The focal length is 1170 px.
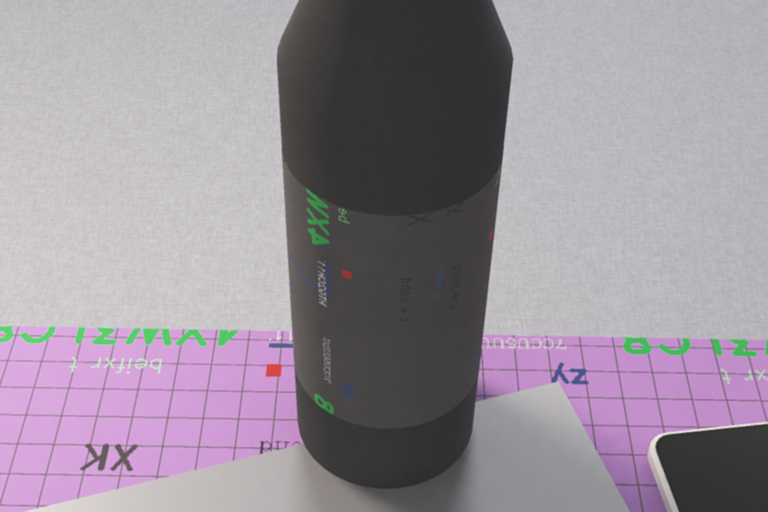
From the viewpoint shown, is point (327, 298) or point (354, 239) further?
point (327, 298)

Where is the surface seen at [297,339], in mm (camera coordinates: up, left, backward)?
(-32, 33, -449)

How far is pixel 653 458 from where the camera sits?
0.48 m

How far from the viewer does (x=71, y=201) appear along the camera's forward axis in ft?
6.60

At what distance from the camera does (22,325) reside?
180.2 cm

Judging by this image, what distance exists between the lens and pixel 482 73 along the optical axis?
1.161 ft

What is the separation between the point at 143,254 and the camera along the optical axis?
6.299ft

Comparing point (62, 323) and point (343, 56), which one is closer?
point (343, 56)

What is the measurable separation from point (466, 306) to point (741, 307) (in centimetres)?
153.3

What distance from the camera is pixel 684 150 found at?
2.14m

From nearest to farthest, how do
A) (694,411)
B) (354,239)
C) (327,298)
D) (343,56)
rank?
(343,56)
(354,239)
(327,298)
(694,411)

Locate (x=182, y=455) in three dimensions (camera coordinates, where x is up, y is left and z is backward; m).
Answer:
(-0.083, 0.084, -0.488)

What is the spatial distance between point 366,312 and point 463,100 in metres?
0.09

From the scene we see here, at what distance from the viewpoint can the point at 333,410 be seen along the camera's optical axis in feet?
1.48

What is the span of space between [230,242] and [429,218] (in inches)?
62.57

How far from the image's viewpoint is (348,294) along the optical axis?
40.2 centimetres

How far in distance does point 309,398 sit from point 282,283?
4.659 feet

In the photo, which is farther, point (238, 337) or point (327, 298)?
point (238, 337)

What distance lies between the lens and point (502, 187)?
2.06m

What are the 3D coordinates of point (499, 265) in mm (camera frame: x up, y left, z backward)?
(-15, -189, -1914)

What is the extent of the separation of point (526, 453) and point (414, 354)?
9.8cm

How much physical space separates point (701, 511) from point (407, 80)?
0.23 meters

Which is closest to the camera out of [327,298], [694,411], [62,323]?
[327,298]
